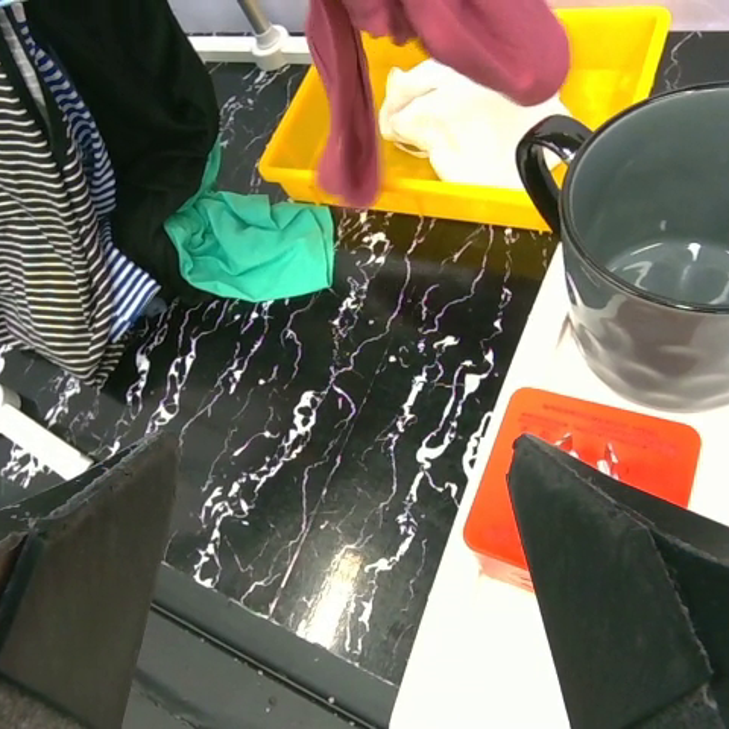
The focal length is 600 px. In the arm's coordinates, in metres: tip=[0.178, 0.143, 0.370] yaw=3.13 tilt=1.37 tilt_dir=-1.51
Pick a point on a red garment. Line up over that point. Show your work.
Red garment: pixel (506, 44)
Going straight down, the gripper lands at: (500, 604)
Offset right in the image ≈ 0.070 m
Offset up in the image ≈ 0.318 m
Image right, in the arm's axes = (cos(yaw), sin(yaw)) = (cos(3.13), sin(3.13)) = (-1.000, 0.012)
Image up, in the arm's axes = (-sin(yaw), cos(yaw)) = (-0.012, -1.000)
Move = offset right · image right + offset up · image up = 0.070 · (-1.000, 0.012) + 0.318 · (-0.012, -1.000) = (-0.074, -0.317) m
New position = tip + move = (0.178, 0.143) + (-0.074, -0.317) = (0.104, -0.174) m
Distance to move = √((-0.074)² + (-0.317)²) = 0.326 m
Lined up already (within 0.02 m)? 0.326 ≥ 0.02, so no
